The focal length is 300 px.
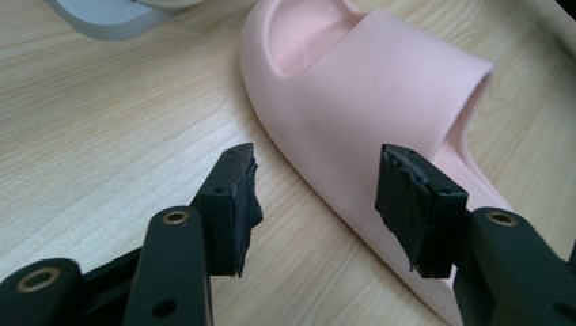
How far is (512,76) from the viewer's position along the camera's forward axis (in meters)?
0.302

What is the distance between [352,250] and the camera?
17.5cm

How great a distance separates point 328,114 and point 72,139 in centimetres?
12.9

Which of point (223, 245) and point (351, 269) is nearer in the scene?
point (223, 245)

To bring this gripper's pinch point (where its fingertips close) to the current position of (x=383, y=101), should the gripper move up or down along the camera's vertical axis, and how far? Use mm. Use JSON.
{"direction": "up", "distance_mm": 37}

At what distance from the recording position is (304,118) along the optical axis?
6.16 inches

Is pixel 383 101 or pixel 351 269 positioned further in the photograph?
pixel 351 269

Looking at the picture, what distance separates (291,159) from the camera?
0.566ft

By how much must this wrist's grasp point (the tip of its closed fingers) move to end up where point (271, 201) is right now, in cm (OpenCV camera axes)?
(-1.9, 1.5, 5.5)

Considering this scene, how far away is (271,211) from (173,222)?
99 mm

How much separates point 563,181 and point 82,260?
0.370m

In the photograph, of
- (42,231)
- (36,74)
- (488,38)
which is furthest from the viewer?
(488,38)

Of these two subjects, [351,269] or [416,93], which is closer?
[416,93]

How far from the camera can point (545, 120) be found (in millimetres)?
294

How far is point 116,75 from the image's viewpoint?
0.165 m

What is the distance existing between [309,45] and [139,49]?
105mm

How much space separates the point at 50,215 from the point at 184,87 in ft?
0.307

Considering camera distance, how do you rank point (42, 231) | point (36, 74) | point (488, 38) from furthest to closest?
point (488, 38)
point (36, 74)
point (42, 231)

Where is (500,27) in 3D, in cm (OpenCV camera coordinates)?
(24.0, -15.3, 33.1)

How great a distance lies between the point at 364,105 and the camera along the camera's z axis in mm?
145

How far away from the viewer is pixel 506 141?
0.260 metres

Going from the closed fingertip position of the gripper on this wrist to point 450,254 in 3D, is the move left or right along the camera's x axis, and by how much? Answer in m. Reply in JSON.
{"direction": "right", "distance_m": 0.034}

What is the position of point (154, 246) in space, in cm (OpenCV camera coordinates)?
(-2.8, 1.8, 6.2)

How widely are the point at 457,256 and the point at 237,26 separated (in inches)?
7.65

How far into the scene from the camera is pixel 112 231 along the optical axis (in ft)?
0.452

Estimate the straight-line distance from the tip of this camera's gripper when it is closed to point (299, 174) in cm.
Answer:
6.4

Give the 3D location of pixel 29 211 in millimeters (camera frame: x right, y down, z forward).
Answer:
(-115, 21, 130)
